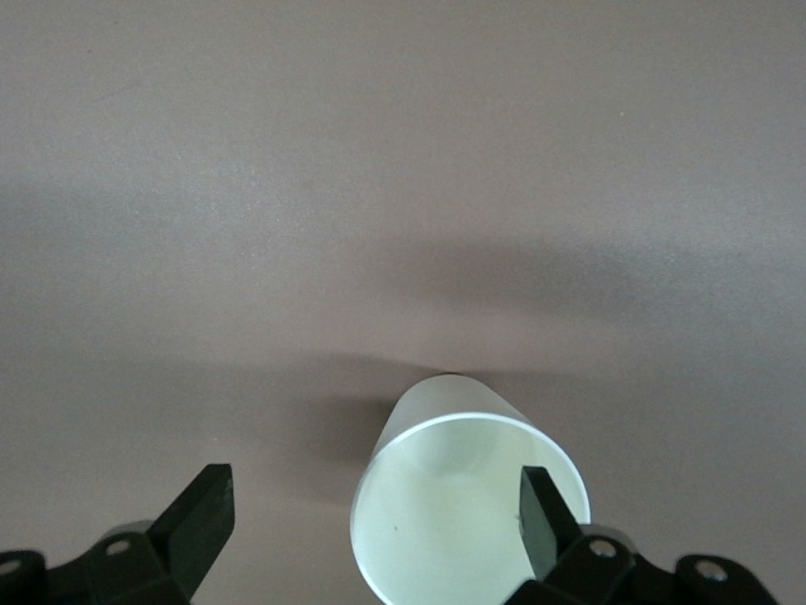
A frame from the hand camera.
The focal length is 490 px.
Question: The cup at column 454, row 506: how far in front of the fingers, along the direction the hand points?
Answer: Roughly 5.6 centimeters.

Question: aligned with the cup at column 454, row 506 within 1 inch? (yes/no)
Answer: no

